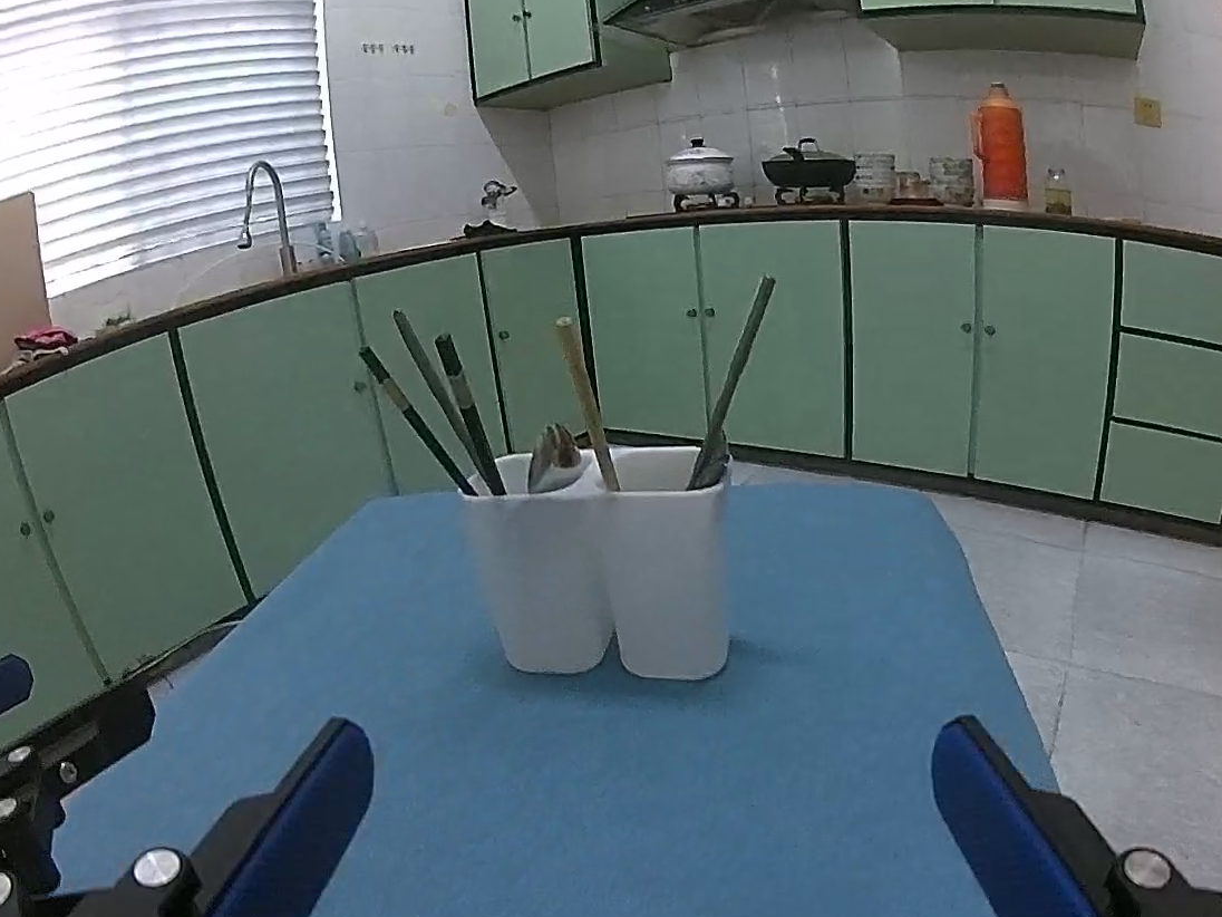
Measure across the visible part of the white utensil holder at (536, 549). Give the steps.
Actual size ≈ 7.4 cm
Edges: (477, 569), (601, 561)
Apparent size = √((601 - 477)² + (569 - 561)²) = 124 px
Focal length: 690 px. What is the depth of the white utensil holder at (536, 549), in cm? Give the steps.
Distance = focal length × actual size / apparent size = 690 × 7.4 / 124 = 41.2 cm
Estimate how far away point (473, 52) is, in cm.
211.1
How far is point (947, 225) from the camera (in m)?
1.469
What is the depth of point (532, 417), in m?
2.163
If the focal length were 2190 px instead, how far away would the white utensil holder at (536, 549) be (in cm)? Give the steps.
Distance = focal length × actual size / apparent size = 2190 × 7.4 / 124 = 130.7 cm
